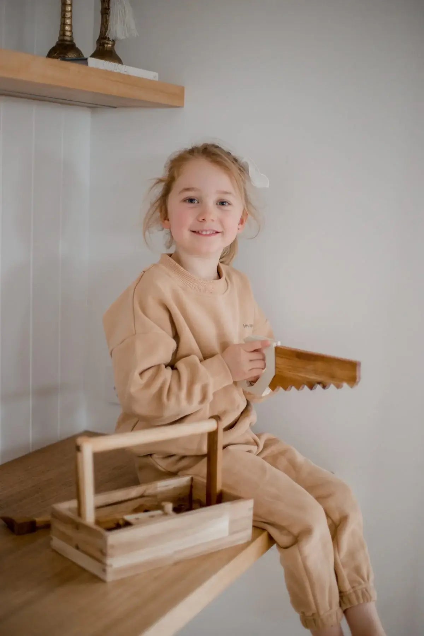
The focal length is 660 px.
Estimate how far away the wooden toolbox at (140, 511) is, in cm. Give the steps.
Endpoints: (51, 507), (252, 507)
Physical span ≈ 27.3 cm
Apparent span = 252 - 51 = 201 px
Depth = focal length * physical span / apparent span = 660 * 27.3 / 201 = 89.6 cm
